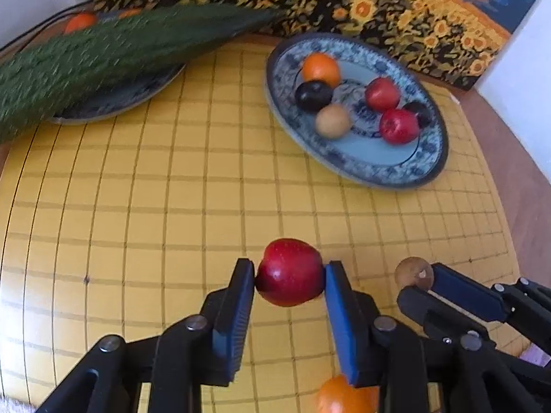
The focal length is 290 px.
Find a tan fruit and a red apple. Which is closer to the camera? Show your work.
Tan fruit: at (333, 121), depth ≈ 19.7 cm
Red apple: at (289, 272), depth ≈ 11.2 cm
Comparison: 11.2 < 19.7
Closer: red apple
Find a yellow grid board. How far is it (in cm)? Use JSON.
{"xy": [133, 202], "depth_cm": 15.9}
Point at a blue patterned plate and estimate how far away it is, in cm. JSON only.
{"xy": [393, 173], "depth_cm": 21.2}
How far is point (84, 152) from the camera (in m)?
0.162
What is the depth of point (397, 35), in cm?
27.6
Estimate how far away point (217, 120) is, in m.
0.201
